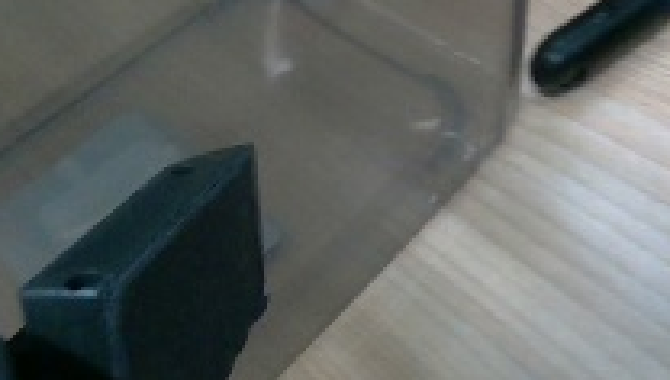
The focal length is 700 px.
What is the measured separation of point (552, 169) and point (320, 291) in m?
0.066

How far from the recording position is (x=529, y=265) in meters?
0.161

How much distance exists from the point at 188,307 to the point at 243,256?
0.50 inches

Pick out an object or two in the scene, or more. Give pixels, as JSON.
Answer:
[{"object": "bin", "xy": [156, 11]}]

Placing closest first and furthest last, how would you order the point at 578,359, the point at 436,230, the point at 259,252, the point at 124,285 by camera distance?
the point at 124,285 → the point at 259,252 → the point at 578,359 → the point at 436,230

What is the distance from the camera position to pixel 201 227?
0.255 feet

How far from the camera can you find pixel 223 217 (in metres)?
0.083

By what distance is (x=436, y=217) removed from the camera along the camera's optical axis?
0.175 metres

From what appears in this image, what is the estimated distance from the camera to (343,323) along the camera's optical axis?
166 mm

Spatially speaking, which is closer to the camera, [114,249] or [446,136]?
[114,249]

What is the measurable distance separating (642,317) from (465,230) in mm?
47

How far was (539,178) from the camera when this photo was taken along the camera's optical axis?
0.173 metres

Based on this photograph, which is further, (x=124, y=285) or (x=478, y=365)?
(x=478, y=365)

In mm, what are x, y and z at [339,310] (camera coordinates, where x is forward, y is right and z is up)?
(167, 2, -28)

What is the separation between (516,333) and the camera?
0.153 m

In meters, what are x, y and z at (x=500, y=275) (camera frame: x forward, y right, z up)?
(0.162, 0.039, -0.020)

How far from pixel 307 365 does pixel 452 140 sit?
0.062 metres

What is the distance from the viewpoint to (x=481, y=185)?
0.177 m
